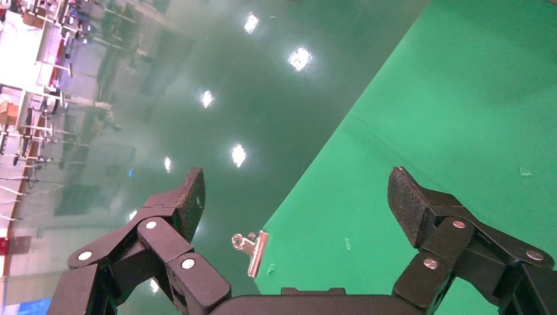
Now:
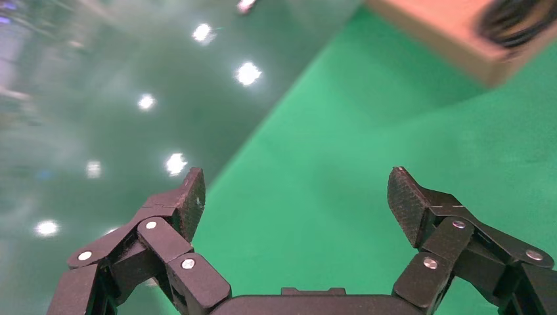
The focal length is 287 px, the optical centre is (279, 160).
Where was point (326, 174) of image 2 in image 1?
[425, 162]
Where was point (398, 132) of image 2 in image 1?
[515, 110]
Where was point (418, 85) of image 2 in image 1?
[541, 51]
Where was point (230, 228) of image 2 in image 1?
[321, 221]
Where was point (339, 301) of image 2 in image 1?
on the gripper
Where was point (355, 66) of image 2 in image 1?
[451, 39]
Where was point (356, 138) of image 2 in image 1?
[459, 120]
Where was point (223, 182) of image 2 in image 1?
[309, 176]
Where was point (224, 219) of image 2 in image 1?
[313, 212]
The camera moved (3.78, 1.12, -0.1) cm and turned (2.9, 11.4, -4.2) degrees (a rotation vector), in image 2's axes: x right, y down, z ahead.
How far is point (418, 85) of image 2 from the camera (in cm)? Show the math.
Match in image 1: (541, 51)
Lens distortion: small
Without the rotation = (541, 51) rotated by (-2.9, -11.4, 4.2) degrees = (454, 96)
Disparity in x = 454 - 418 = 36 px
Pixels from centre = 454 - 279 = 175 px
Depth = (focal length * move right - pixels from centre * move ahead) / disparity = (287 * 3.78 - 175 * (-0.1)) / 36 = (1084.86 - (-17.5)) / 36 = 1102.36 / 36 = 30.6 cm
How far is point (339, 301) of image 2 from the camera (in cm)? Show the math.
Match in image 1: it moves with the camera, so can't triangulate
Depth: about 7.2 cm
